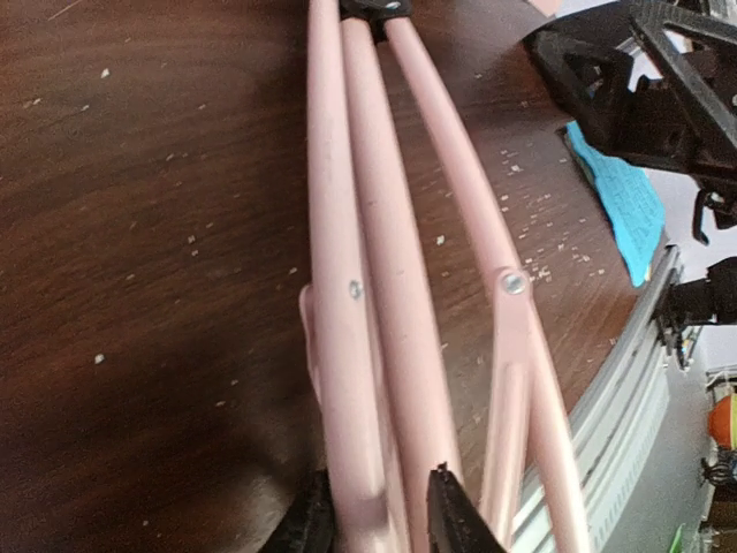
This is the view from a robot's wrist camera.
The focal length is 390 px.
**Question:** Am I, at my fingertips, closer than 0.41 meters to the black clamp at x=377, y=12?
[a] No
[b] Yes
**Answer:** [b]

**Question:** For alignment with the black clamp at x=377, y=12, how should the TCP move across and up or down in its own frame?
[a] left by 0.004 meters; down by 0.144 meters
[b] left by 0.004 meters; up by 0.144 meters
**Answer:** [b]

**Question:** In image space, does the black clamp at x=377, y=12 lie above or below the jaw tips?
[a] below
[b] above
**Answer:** [b]

